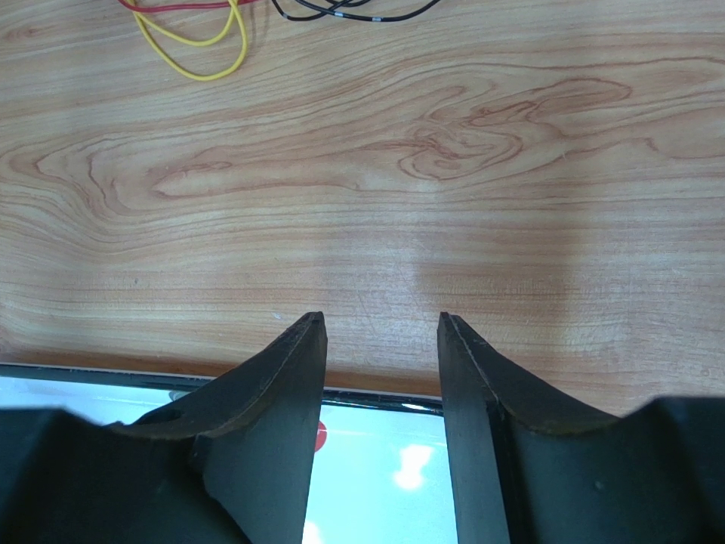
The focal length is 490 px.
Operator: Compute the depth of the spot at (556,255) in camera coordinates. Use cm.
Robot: 17.0 centimetres
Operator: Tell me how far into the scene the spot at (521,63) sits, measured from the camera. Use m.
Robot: 0.166 metres
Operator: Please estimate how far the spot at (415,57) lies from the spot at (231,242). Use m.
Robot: 0.113 metres
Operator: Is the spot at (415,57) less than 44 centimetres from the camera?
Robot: Yes
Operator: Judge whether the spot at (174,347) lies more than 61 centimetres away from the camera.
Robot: No
